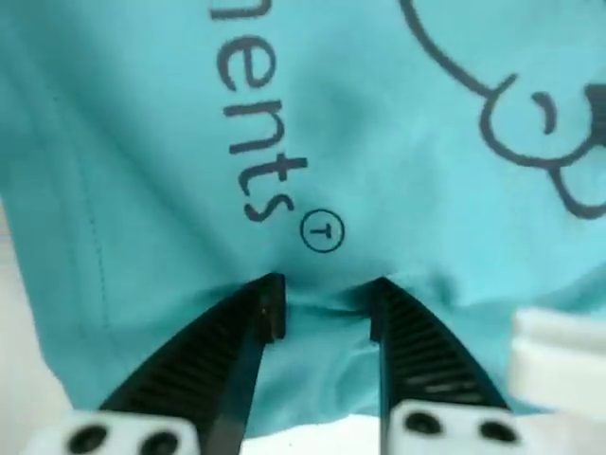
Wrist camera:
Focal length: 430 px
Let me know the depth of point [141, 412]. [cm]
8.0 cm.

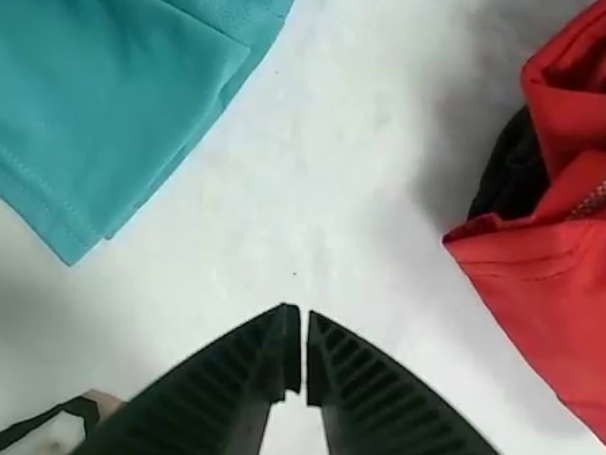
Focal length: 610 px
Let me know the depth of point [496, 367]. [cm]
25.4 cm.

